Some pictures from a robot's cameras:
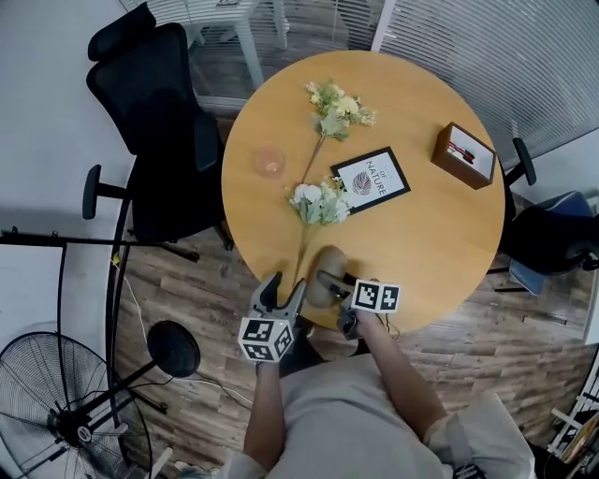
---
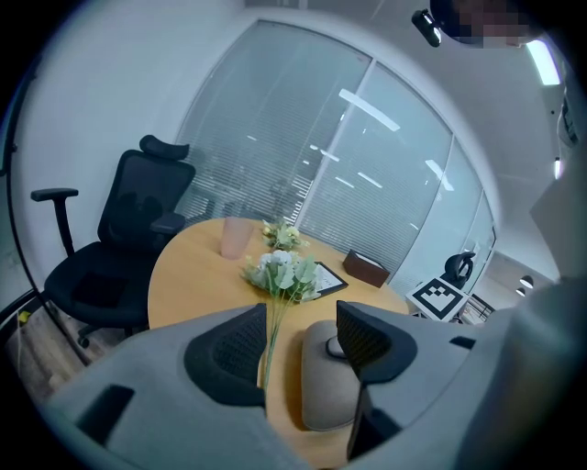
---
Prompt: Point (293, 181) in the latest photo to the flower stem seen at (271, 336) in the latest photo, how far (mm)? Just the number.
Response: 857

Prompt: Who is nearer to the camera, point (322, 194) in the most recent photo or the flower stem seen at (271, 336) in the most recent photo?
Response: flower stem seen at (271, 336) in the most recent photo

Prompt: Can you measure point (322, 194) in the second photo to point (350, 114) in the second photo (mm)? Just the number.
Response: 620

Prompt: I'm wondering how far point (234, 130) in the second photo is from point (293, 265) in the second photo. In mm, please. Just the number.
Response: 974

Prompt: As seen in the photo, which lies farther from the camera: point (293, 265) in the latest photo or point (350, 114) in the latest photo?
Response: point (350, 114) in the latest photo

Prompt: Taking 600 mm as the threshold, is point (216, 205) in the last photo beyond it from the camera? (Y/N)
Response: Y

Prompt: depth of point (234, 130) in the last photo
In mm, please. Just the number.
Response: 744

